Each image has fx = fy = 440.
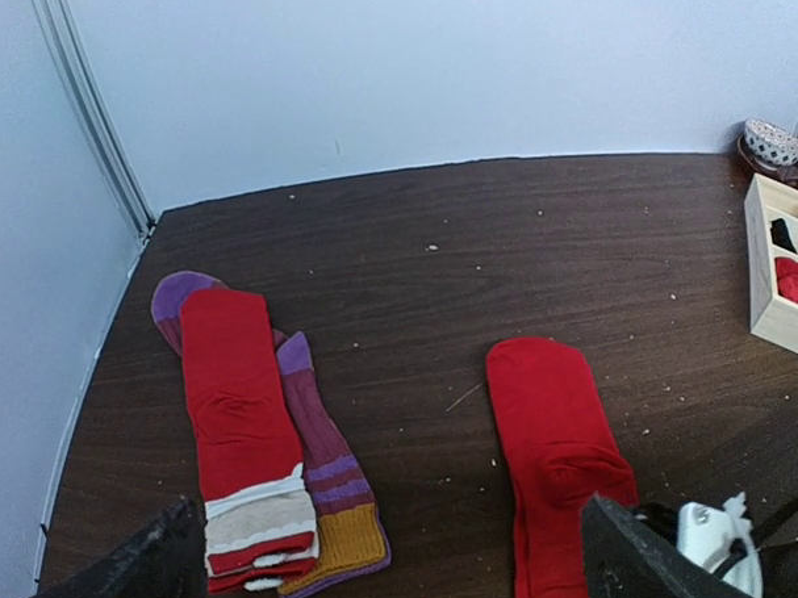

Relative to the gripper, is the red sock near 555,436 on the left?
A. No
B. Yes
A. No
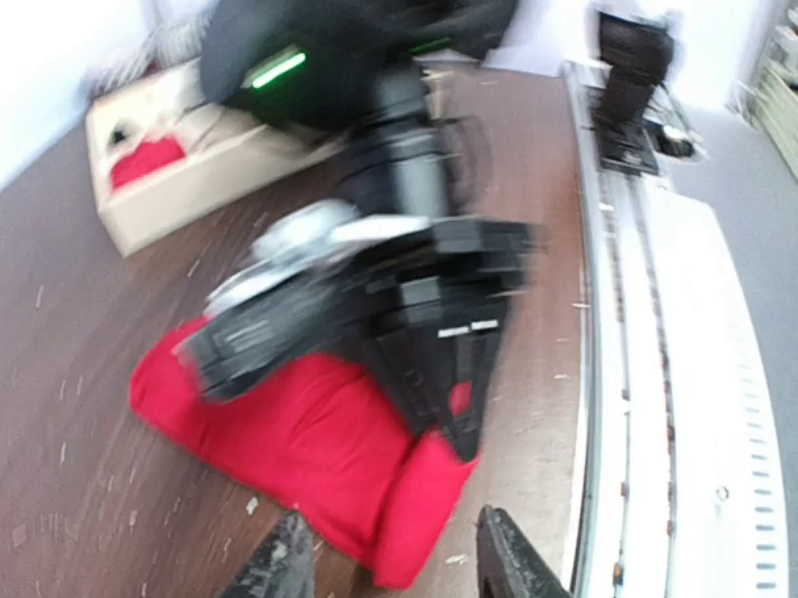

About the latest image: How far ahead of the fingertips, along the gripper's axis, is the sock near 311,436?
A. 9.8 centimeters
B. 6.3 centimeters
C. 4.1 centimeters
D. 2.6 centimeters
A. 9.8 centimeters
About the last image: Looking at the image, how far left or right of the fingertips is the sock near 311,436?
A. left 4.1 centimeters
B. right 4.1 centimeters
A. left 4.1 centimeters
